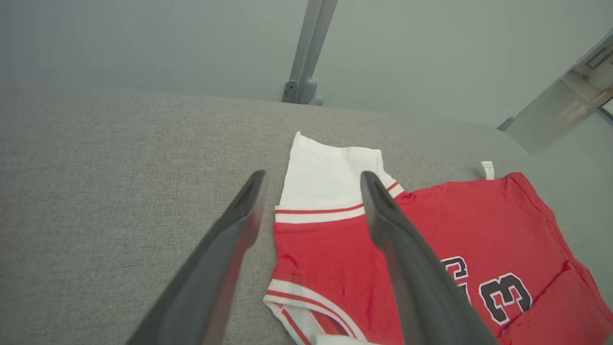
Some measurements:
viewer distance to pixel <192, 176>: 234 mm
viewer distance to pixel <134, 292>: 164 mm
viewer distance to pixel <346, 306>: 196 mm
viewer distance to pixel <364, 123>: 394 mm
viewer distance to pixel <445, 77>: 764 mm
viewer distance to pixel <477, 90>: 840 mm
